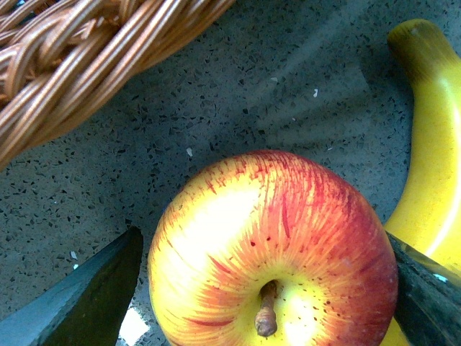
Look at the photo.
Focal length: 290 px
gripper tip distance to the table banana = 0.068 metres
